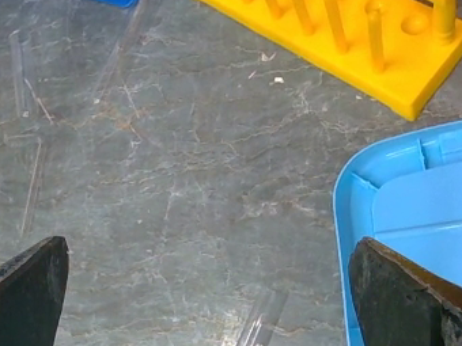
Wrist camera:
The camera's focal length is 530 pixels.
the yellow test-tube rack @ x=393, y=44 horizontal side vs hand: right
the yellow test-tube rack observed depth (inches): 14.9
